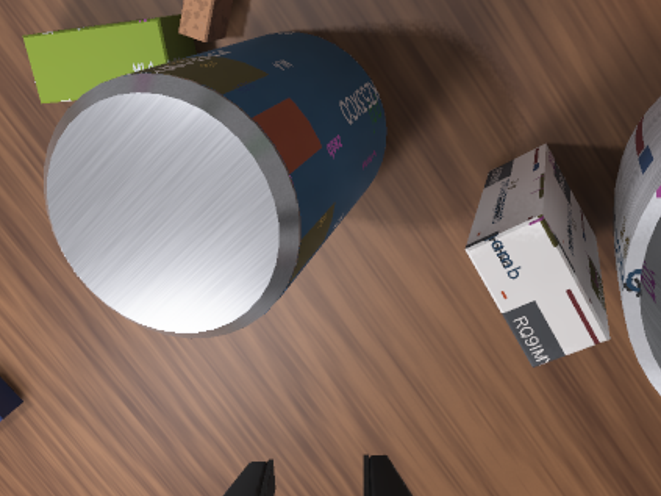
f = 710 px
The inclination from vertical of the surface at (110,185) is 90°.
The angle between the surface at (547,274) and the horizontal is 0°.
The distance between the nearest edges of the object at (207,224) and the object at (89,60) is 0.7 cm.
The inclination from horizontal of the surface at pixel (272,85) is 90°.
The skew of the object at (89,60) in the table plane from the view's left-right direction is 9°.
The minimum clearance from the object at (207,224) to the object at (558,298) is 4.0 cm.
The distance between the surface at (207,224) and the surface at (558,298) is 9.8 cm.
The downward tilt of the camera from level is 62°.
